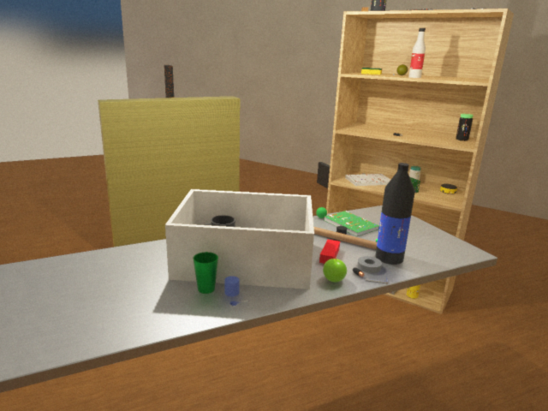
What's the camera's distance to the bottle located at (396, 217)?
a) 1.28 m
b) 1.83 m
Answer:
a)
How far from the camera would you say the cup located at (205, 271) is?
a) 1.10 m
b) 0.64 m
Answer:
a)
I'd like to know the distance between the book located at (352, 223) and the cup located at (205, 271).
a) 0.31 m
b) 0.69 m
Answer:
b)
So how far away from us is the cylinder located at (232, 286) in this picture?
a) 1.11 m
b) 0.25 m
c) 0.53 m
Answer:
a)
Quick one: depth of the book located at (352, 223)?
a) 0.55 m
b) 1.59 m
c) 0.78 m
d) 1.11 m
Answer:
b)
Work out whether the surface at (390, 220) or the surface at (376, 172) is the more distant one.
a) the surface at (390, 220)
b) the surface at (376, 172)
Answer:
b)
